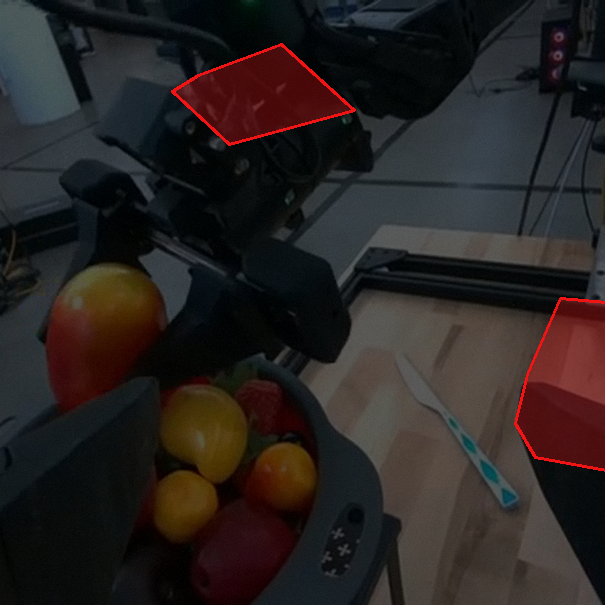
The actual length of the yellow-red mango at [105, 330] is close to 6.9 cm.
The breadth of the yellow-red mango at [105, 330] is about 4.7 cm.
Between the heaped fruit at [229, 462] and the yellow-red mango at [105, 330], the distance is 8.4 cm.
